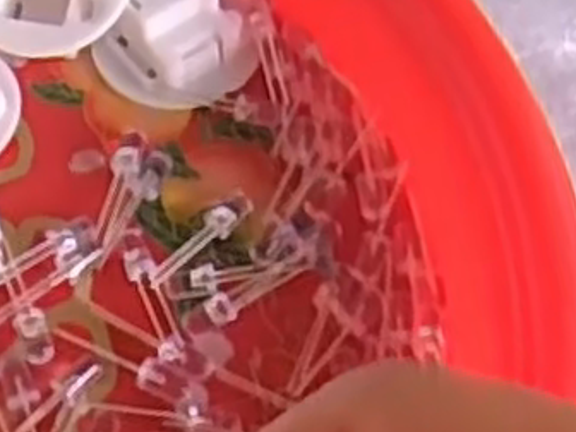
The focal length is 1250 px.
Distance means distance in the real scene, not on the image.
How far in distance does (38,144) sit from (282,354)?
0.06m

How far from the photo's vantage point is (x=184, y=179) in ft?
0.75

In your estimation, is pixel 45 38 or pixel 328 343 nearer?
pixel 328 343

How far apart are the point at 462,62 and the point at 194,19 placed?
0.168 ft

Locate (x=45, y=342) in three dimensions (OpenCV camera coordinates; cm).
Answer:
(-4.1, 2.1, 20.9)

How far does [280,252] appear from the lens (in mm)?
218

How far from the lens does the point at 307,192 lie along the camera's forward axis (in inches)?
8.83

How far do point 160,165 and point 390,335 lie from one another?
0.168ft

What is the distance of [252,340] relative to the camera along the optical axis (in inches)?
8.34

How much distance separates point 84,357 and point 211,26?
68 millimetres

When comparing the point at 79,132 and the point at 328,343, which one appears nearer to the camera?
the point at 328,343

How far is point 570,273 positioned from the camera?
19.3cm

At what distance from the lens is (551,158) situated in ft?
0.67

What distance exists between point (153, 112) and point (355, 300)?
54 millimetres

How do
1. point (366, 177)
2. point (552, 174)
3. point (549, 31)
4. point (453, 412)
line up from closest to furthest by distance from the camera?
point (453, 412) → point (552, 174) → point (366, 177) → point (549, 31)

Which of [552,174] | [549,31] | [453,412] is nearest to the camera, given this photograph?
[453,412]

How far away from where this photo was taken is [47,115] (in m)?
0.23

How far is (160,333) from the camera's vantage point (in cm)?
20.9

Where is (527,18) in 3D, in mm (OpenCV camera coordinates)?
(47, -39, 253)

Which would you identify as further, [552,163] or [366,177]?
[366,177]

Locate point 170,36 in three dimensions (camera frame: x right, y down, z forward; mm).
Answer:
(-22, -33, 231)

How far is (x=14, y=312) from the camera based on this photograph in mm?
211
